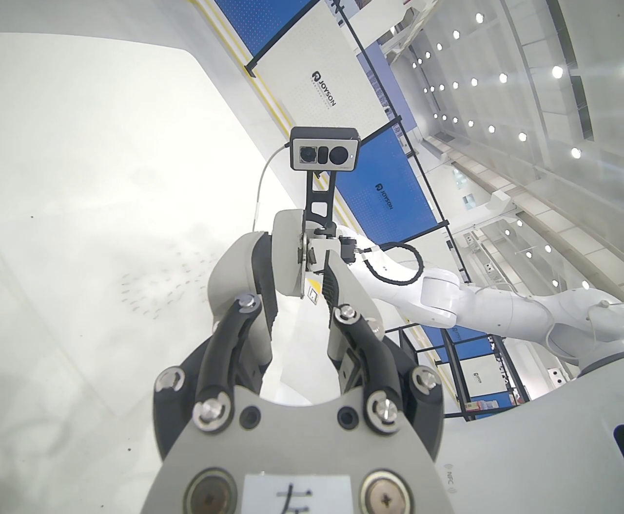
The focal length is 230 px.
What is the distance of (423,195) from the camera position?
2.938 metres

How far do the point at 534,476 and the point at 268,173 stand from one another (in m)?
0.760

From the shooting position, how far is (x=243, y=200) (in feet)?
1.610

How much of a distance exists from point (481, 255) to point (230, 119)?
7045 millimetres

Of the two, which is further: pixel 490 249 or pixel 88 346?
pixel 490 249

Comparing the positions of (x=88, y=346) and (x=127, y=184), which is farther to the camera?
(x=127, y=184)

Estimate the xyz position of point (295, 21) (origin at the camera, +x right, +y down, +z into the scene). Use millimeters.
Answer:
(-87, -2415, 2246)

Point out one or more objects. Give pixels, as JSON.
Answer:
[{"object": "key", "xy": [303, 253]}]

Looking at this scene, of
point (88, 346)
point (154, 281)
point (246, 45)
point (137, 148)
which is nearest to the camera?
point (88, 346)

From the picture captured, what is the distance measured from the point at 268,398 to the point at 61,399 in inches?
10.44

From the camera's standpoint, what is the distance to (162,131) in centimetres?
37.0

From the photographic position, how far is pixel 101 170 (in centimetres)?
26.8

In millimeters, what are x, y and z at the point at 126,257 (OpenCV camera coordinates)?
(-202, 1, 261)

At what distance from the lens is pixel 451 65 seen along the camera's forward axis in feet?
20.253

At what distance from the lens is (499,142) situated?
19.241 ft

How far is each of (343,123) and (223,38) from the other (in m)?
1.572

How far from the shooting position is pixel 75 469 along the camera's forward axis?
16.5 cm

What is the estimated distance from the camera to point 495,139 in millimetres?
5934
